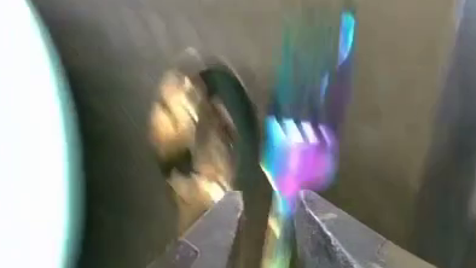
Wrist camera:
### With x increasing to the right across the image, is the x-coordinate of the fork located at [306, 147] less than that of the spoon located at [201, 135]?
no

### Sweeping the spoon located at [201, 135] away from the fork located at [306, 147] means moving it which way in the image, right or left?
left

